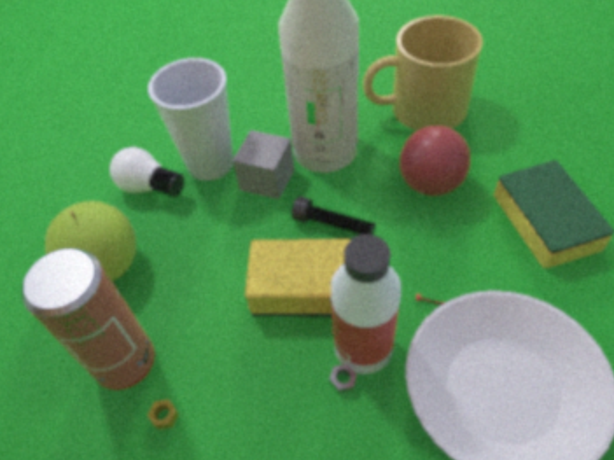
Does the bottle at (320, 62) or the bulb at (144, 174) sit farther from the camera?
bulb
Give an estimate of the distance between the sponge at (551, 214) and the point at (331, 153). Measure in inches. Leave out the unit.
8.5
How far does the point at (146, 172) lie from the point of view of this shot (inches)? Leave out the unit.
21.9
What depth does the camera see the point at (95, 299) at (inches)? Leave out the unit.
14.4
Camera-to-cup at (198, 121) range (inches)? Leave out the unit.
20.5
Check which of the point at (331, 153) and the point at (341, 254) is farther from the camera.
point at (331, 153)
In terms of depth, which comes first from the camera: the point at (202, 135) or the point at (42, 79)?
point at (202, 135)
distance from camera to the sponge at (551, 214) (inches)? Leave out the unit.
19.7
